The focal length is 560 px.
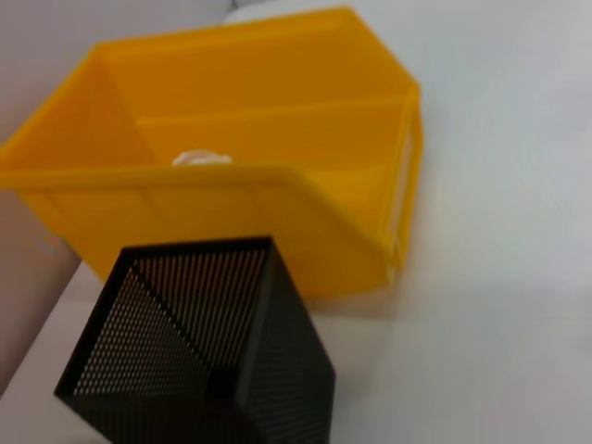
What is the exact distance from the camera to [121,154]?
40.4cm

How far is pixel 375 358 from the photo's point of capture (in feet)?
0.99

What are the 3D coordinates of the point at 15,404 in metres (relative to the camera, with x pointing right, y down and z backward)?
(-0.172, 0.112, -0.347)

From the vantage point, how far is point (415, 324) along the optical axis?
0.31m

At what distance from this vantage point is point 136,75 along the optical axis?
0.39 metres

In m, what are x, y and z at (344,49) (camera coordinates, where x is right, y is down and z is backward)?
(0.029, -0.104, -0.343)

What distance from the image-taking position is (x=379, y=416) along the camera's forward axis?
279 millimetres

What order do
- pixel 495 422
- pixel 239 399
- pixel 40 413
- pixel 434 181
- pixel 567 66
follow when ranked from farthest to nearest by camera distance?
pixel 567 66
pixel 434 181
pixel 40 413
pixel 495 422
pixel 239 399

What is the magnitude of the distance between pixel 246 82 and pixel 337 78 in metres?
0.06

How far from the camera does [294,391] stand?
0.763 feet

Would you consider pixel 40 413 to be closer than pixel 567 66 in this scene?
Yes

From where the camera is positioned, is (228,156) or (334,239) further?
(228,156)

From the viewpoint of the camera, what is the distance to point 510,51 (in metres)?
0.47

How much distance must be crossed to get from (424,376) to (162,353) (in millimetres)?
131

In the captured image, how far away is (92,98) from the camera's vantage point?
0.38m

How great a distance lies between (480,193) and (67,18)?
33.1 cm

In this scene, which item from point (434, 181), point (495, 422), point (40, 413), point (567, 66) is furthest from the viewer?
point (567, 66)

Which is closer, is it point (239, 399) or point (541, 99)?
point (239, 399)

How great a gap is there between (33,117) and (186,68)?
0.10m

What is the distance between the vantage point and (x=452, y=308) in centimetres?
31.2

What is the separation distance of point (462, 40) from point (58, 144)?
1.134 ft

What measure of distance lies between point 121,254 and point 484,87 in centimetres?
32.0

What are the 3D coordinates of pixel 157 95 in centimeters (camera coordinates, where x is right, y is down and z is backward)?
(-9.8, -8.9, -40.1)
